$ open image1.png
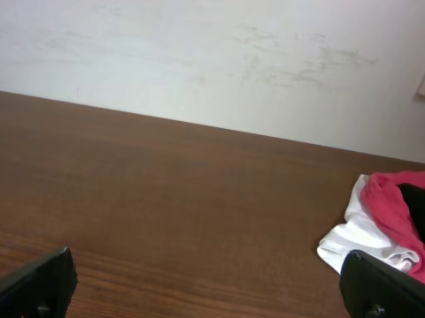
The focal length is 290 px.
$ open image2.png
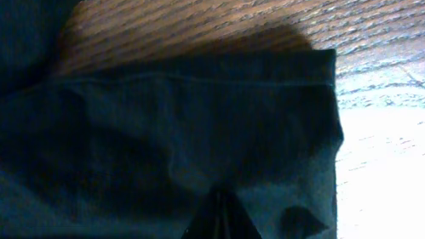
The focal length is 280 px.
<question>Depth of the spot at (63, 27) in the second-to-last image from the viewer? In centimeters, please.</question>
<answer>55.9 centimetres</answer>
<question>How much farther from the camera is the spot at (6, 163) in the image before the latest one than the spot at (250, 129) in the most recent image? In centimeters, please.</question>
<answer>31.2 centimetres</answer>
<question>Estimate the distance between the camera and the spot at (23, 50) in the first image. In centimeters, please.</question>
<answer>58.8 centimetres</answer>
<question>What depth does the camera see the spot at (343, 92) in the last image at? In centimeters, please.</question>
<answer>8.8 centimetres</answer>
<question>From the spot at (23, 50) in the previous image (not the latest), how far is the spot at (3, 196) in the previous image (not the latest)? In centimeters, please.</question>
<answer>38.9 centimetres</answer>
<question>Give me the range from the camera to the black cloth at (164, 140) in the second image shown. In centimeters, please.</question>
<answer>10.4 centimetres</answer>
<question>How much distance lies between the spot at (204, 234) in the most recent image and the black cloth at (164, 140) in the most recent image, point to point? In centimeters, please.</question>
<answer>4.6 centimetres</answer>
